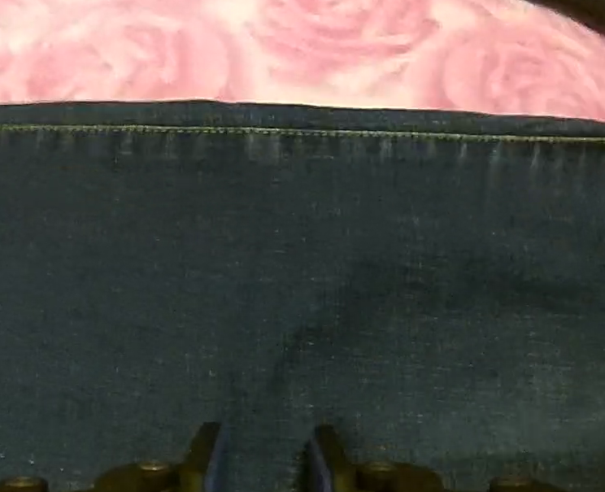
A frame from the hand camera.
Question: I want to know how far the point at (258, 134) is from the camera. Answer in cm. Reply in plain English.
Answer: From where the picture was taken, the point at (258, 134) is about 21.5 cm away.

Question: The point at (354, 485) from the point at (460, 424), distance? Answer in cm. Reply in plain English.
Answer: A string stretched from the point at (354, 485) to the point at (460, 424) would measure 6.9 cm.

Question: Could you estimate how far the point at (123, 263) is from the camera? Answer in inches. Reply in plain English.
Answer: Relative to the camera, the point at (123, 263) sits at a depth of 7.2 in.

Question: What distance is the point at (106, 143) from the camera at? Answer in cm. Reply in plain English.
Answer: Looking through the camera, the point at (106, 143) is about 21.0 cm away.

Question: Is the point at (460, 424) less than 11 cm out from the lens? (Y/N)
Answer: N

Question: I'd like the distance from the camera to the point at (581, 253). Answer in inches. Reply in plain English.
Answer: The point at (581, 253) is at a depth of 7.8 in.

